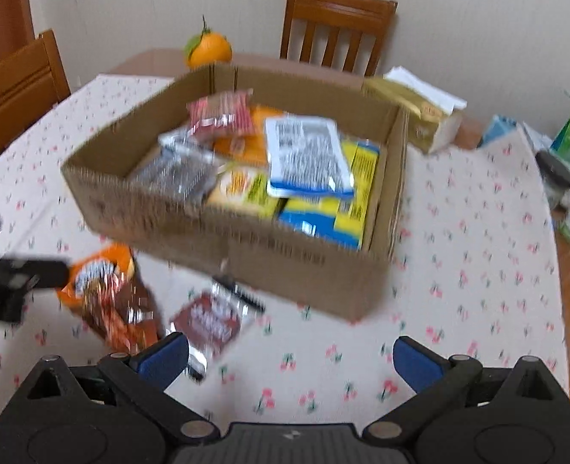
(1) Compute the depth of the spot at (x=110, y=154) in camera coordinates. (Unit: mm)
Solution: Approx. 253 mm.
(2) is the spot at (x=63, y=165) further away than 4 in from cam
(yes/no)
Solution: Yes.
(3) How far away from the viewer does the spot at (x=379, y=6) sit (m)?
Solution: Approx. 0.868 m.
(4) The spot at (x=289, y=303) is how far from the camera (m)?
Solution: Approx. 0.235 m.
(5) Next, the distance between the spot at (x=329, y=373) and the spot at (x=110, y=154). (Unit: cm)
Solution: Approx. 26.0 cm.
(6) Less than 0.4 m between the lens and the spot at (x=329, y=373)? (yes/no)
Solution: Yes.
